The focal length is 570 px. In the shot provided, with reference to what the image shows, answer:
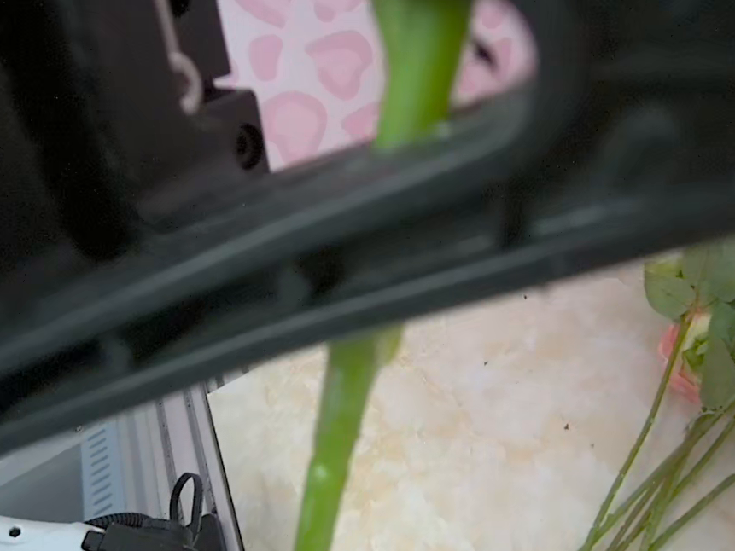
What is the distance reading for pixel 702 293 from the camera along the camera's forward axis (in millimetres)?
448

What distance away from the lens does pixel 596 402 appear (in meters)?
0.471

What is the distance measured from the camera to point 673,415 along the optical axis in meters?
0.442

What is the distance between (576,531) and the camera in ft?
1.334

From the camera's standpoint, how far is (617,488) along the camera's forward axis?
0.419m

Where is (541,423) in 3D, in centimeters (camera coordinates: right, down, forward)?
(15.1, 12.0, 47.3)

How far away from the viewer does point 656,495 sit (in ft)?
1.306

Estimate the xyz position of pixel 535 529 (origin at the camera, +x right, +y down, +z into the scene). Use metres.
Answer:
(0.129, 0.182, 0.417)

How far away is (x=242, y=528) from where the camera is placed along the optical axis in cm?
49.4

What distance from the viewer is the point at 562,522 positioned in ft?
1.361

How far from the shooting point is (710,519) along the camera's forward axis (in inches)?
15.11
